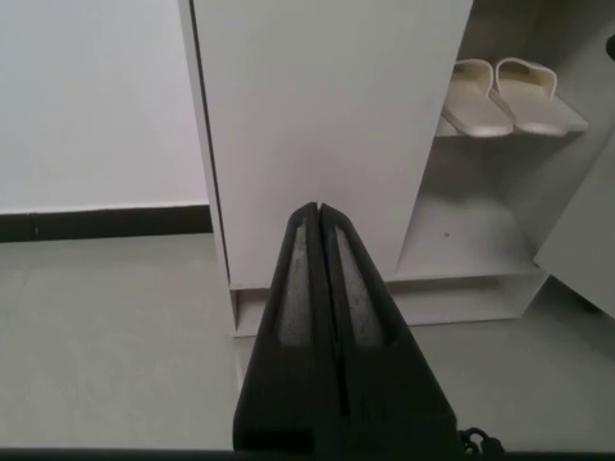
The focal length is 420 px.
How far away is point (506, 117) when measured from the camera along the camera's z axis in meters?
0.62

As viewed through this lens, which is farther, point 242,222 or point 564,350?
point 564,350

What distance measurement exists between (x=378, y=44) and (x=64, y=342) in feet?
2.54

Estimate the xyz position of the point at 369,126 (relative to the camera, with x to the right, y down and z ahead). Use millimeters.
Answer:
(74, -127, 514)

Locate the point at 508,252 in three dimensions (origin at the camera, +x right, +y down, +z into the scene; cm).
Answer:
(37.0, 4.2, 79.4)

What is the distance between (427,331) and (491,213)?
0.889ft

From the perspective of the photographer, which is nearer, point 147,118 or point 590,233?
point 590,233

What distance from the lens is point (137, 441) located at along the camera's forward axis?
2.163 feet

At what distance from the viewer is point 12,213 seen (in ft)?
2.95

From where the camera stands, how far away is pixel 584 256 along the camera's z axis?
0.69 m

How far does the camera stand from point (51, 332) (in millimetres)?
805

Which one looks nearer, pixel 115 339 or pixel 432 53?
pixel 432 53

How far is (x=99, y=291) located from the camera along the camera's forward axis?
34.48 inches

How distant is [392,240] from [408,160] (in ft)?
0.48

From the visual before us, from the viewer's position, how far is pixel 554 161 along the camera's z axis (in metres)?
0.74

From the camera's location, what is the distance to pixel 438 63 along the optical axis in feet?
1.55

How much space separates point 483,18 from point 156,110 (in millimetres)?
623
